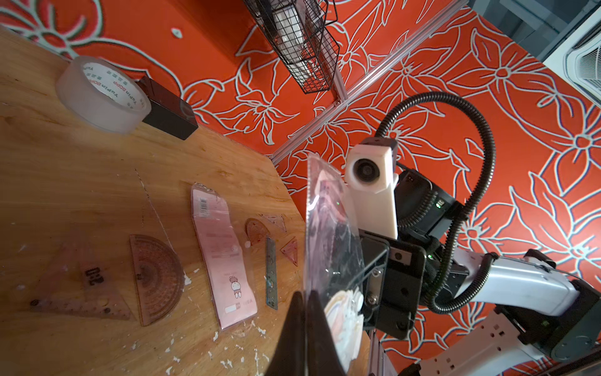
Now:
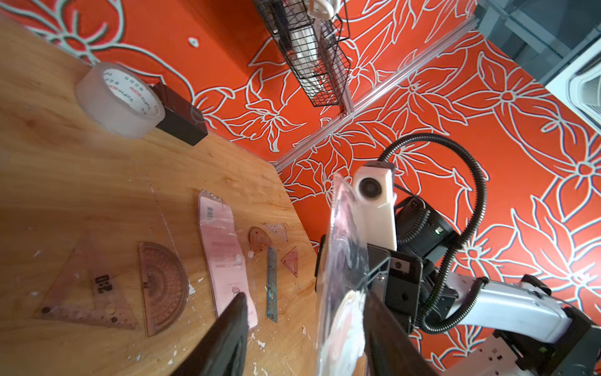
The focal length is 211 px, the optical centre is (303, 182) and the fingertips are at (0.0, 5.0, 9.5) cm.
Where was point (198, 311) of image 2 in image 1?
[195, 301]
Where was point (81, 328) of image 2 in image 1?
[73, 319]
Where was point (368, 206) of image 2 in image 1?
[365, 192]
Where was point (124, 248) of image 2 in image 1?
[115, 241]
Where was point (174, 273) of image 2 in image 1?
[168, 265]
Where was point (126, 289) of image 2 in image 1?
[118, 280]
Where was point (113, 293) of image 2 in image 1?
[104, 285]
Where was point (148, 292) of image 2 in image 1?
[141, 284]
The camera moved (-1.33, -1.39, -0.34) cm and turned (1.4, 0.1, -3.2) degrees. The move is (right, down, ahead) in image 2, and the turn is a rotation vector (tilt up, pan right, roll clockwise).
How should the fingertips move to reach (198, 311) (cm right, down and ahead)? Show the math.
Same point in image 1: (195, 301)
Lens distortion: small
With the camera's turn undone = (195, 301) rotated by (-1.4, -0.1, 3.2) degrees = (186, 302)
Shift in x = 186 - 198 = -12 px
Pixels from centre = 186 - 303 = -117 px
Depth = (focal length * move right - pixels from centre * move ahead) / shift = (211 * (-1.33) - (-117) * (-0.34)) / (-12) = (-280.63 - 39.78) / (-12) = -320.41 / (-12) = 26.7 cm
Right of the camera ≈ -13.3 cm
Down from the camera ≈ 15.4 cm
Offset = (right, down, depth) - fingertips = (-13.3, 15.4, 26.7) - (0.0, 5.0, 9.5) = (-13.3, 10.4, 17.2) cm
If I closed now, would that point be between the fingertips? no
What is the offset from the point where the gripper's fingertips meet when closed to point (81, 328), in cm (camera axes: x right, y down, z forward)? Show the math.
Same point in image 1: (73, 319)
Lens distortion: small
With the camera's turn undone = (73, 319) rotated by (-1.4, -0.1, 3.2) degrees = (61, 313)
Shift in x = 61 - 81 = -20 px
Pixels from centre = 61 - 303 = -242 px
Depth = (focal length * move right - pixels from centre * move ahead) / shift = (211 * (-1.33) - (-242) * (-0.34)) / (-20) = (-280.63 - 82.28) / (-20) = -362.91 / (-20) = 18.1 cm
Right of the camera ≈ -19.2 cm
Down from the camera ≈ 11.8 cm
Offset = (right, down, depth) - fingertips = (-19.2, 11.8, 18.1) - (0.0, 5.0, 9.5) = (-19.2, 6.8, 8.6) cm
If I closed now, would that point be between the fingertips? no
